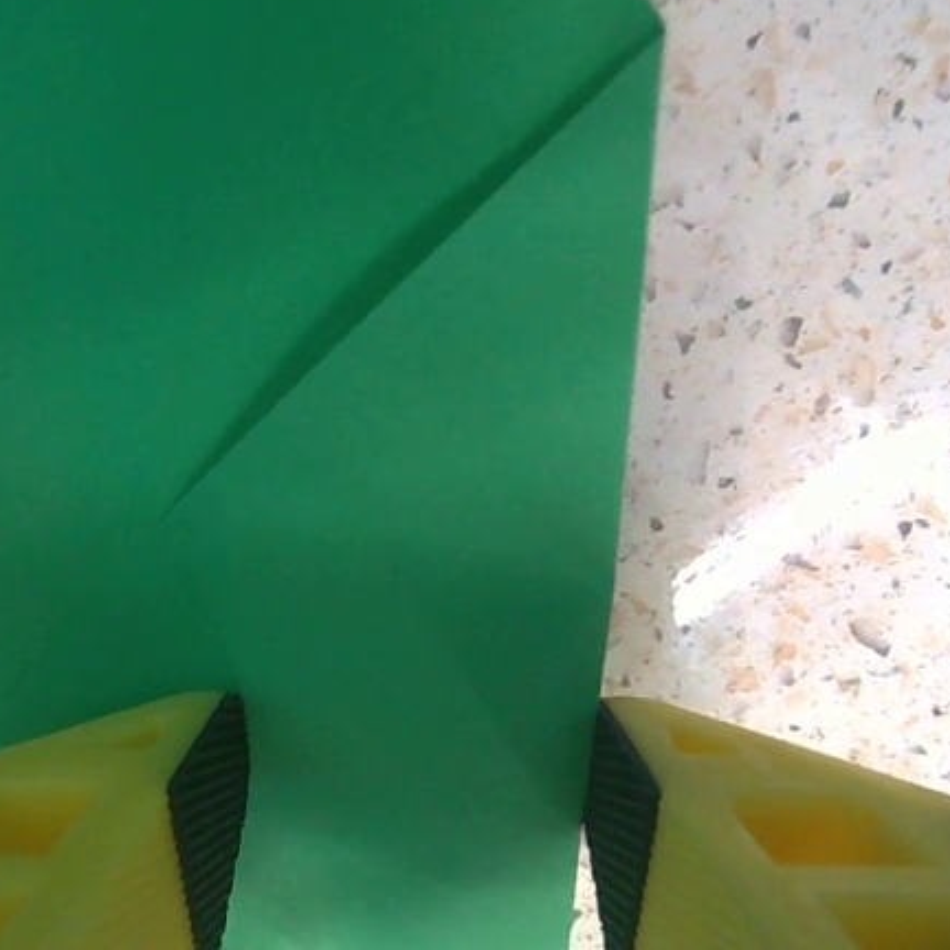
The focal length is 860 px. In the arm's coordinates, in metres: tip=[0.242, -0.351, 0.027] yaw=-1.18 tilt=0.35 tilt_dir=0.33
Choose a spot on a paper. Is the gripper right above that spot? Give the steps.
Paper: pixel (170, 256)
Where the gripper would land: (412, 691)
Gap right in the image ≈ -0.028 m
Gap up in the image ≈ 0.053 m
Image right, in the arm's axes = (cos(yaw), sin(yaw)) = (cos(-1.18), sin(-1.18)) = (0.381, -0.925)
Image up, in the arm's axes = (-sin(yaw), cos(yaw)) = (0.925, 0.381)
Move = gap right × image right + gap up × image up = -0.028 × (0.381, -0.925) + 0.053 × (0.925, 0.381) = (0.038, 0.046) m
New position = tip + move = (0.242, -0.351) + (0.038, 0.046) = (0.280, -0.305) m
Length of the move = √(0.038² + 0.046²) = 0.060 m
Lined up (within 0.02 m)? 0.060 ≥ 0.02, so no
